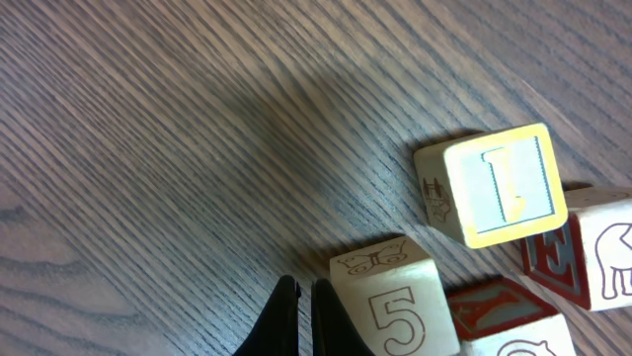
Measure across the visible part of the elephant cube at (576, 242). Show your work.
True span ≈ 3.6 cm
Opposite edges: (576, 190), (576, 303)
Span in the image = 303 - 190 = 113 px
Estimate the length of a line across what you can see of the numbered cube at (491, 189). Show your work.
True span ≈ 3.1 cm
Opposite edges: (478, 135), (504, 242)
Span in the image = sqrt((504 - 478)^2 + (242 - 135)^2) = 110 px
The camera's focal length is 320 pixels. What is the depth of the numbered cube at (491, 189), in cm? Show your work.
Distance = focal length * true span / span in the image = 320 * 3.1 / 110 = 9.0 cm
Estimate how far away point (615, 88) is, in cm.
11.5
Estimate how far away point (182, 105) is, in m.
0.120
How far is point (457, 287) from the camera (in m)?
0.119
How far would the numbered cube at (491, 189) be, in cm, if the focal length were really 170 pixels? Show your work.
Distance = focal length * true span / span in the image = 170 * 3.1 / 110 = 4.8 cm
